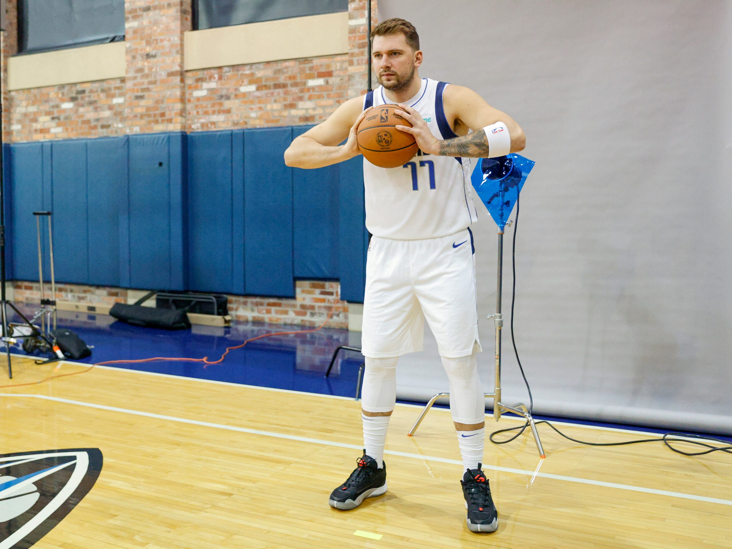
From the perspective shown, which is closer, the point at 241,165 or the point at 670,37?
the point at 670,37

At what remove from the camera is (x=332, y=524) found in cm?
209

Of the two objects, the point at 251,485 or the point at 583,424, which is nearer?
the point at 251,485

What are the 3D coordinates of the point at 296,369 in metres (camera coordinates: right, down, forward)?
(-0.50, 0.69, 4.51)

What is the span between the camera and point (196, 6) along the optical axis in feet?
22.1

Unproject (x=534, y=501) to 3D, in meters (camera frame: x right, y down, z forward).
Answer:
(0.62, 0.84, 2.33)

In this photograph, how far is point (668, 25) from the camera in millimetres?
3295

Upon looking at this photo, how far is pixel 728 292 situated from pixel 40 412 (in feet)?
11.9

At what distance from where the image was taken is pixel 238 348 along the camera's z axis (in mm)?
5246

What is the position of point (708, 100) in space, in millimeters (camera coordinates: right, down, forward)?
(1747, -890, 3249)

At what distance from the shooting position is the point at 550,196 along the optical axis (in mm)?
3536

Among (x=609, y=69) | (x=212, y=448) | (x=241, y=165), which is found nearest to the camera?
(x=212, y=448)

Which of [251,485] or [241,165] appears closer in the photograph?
[251,485]

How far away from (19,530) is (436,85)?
80.2 inches

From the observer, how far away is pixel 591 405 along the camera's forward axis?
3.38m

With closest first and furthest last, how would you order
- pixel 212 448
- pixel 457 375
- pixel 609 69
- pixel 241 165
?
pixel 457 375
pixel 212 448
pixel 609 69
pixel 241 165

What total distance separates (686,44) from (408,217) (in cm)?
213

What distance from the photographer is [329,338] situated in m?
5.73

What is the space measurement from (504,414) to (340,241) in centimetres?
289

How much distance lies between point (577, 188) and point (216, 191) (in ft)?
13.4

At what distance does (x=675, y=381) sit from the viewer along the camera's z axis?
10.9 feet

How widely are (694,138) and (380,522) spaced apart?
8.30 ft

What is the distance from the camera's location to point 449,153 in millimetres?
2017
